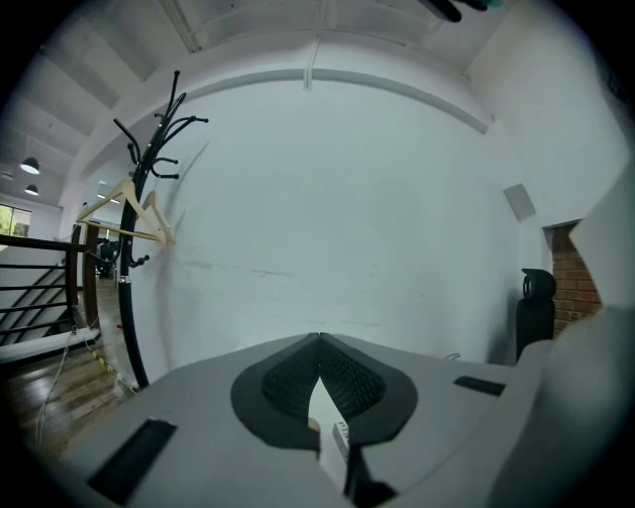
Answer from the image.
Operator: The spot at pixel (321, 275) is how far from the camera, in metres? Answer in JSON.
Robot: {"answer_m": 0.510}
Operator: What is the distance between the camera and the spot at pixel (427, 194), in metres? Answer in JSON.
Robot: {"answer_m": 0.541}
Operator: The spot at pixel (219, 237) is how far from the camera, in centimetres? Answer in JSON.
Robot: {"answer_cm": 52.6}
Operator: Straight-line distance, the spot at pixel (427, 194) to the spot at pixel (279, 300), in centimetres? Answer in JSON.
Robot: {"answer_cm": 72.5}
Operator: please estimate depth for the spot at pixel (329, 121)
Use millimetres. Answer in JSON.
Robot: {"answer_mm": 571}
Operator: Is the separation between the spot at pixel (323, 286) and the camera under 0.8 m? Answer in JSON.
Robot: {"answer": true}
